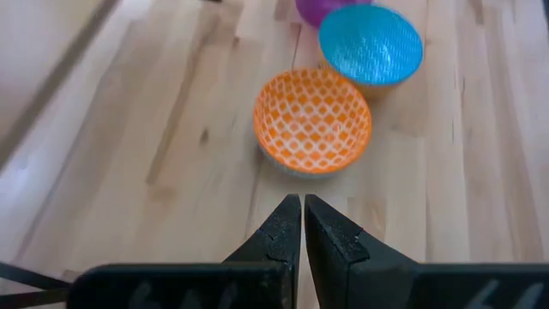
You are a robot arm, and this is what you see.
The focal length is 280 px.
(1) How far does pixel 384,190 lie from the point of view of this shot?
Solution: 30.9 cm
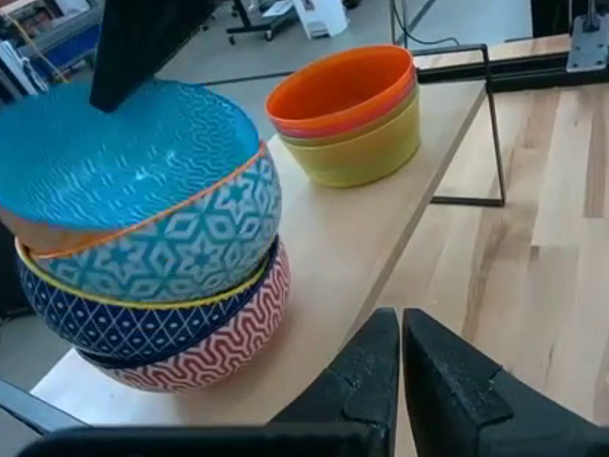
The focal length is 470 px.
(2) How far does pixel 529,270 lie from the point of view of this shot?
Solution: 42.3 cm
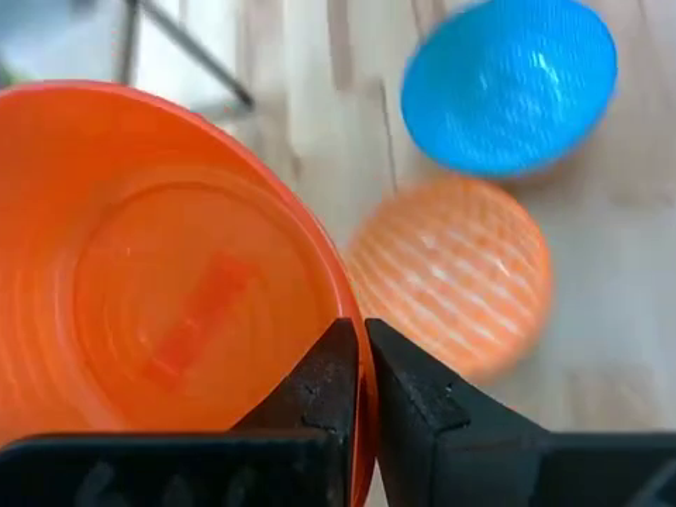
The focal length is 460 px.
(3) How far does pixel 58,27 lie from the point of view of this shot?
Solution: 30.4 cm
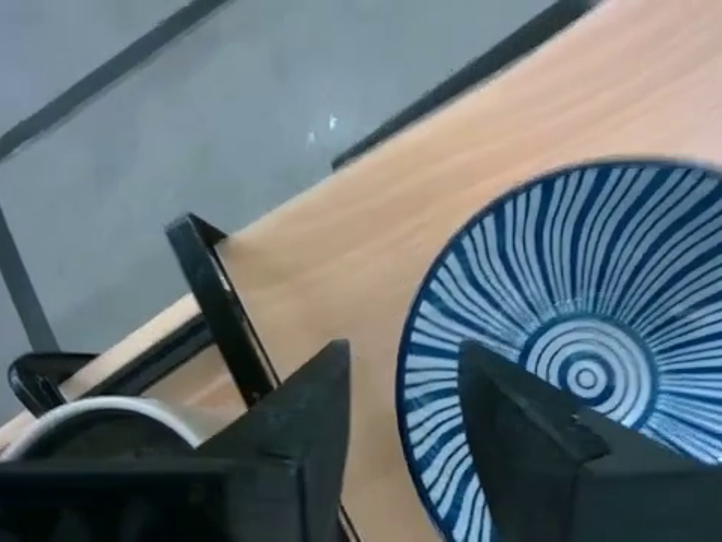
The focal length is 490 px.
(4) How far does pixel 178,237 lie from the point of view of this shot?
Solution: 17.5 cm
